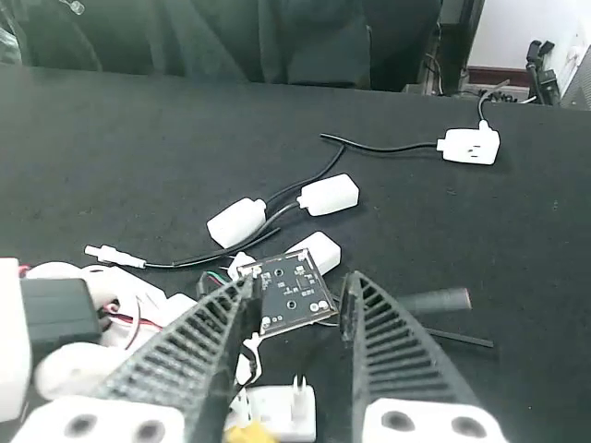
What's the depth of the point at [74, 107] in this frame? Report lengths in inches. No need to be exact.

23 in

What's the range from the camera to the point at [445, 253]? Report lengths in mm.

351 mm

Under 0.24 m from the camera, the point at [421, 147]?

no

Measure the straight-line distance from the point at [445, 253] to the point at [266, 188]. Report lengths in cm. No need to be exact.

18 cm

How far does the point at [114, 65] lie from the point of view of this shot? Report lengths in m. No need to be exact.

0.66 m

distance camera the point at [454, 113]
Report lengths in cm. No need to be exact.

47 cm

